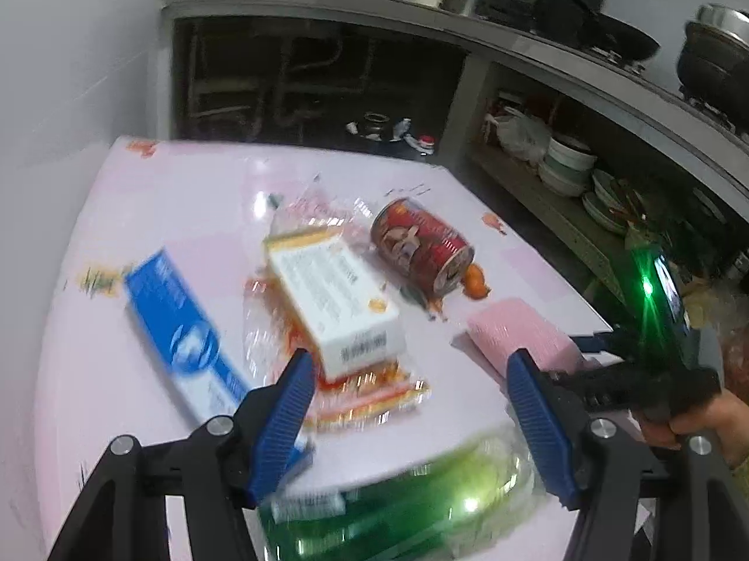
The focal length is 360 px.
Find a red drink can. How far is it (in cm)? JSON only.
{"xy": [417, 243], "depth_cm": 33.6}
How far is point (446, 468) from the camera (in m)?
0.164
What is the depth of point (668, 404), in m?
0.185
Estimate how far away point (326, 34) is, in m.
1.028
